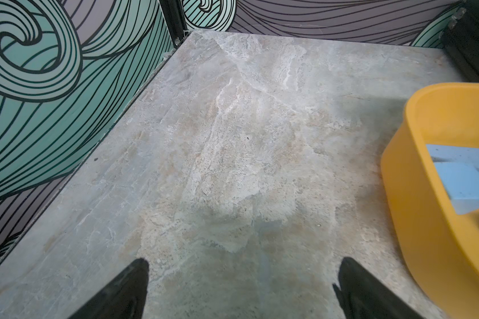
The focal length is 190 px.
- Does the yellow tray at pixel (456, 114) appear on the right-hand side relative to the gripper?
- Yes.
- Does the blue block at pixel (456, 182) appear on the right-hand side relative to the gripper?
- Yes.
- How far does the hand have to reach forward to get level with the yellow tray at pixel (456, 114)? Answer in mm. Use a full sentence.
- The approach-axis offset between the TCP and the yellow tray at pixel (456, 114) is 102 mm.
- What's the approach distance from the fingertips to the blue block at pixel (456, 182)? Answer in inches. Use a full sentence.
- To be level with the blue block at pixel (456, 182), the gripper must still advance 2.4 in.
